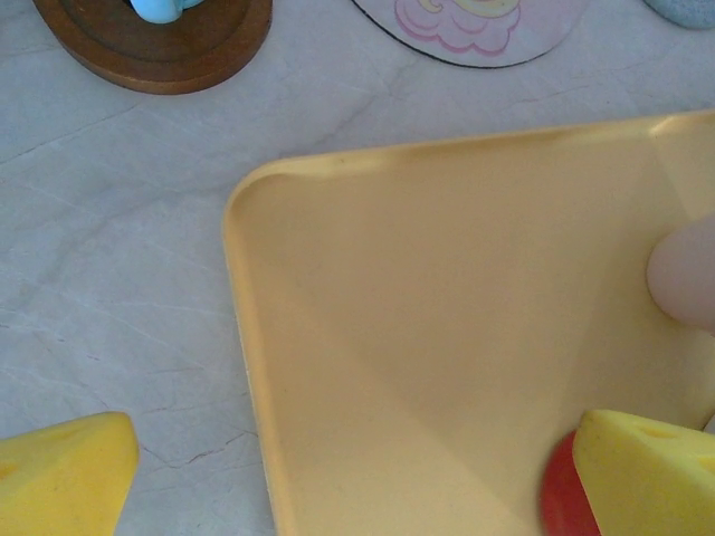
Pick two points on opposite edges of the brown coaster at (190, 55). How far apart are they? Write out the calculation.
Physical size ≈ 8.7 cm
Opposite edges: (65, 46), (258, 46)
Size in the image = 258 − 65 = 193 px
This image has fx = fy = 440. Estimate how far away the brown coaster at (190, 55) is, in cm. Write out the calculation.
Distance = focal length × physical size / size in the image = 440 × 8.7 / 193 = 19.8 cm
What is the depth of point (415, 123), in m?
0.240
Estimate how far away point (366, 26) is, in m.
0.240
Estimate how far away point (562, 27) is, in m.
0.266
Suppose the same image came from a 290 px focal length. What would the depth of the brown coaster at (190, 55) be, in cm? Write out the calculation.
Distance = focal length × physical size / size in the image = 290 × 8.7 / 193 = 13.1 cm
